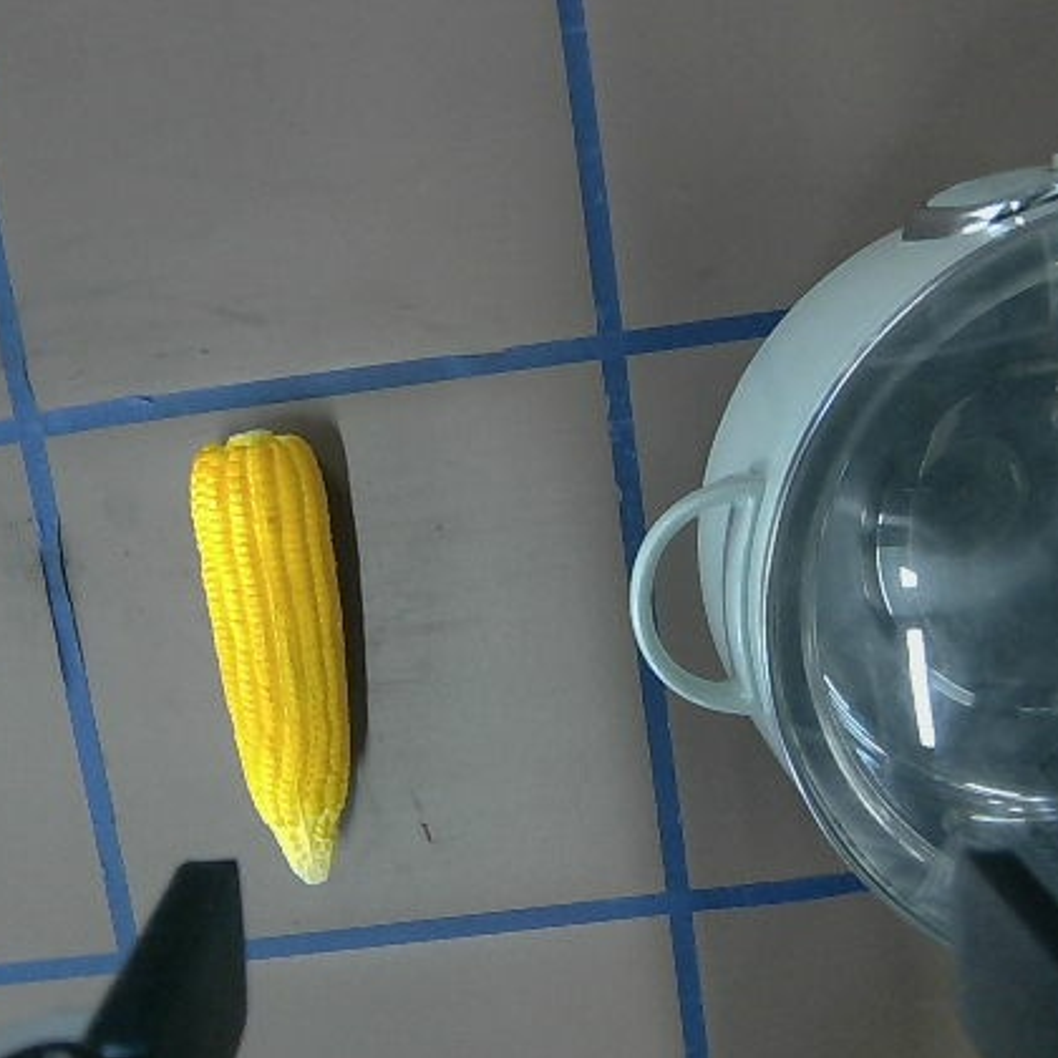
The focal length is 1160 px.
how wide would u say the corn is
Answer in a sentence. For the corn, the width is 0.047 m.
What depth would a depth sensor at the camera report for the corn? Answer in a sentence. In this image, the depth of the corn is roughly 0.432 m.
how long is the corn
Answer in a sentence. From one end to the other, the corn is roughly 0.182 m.
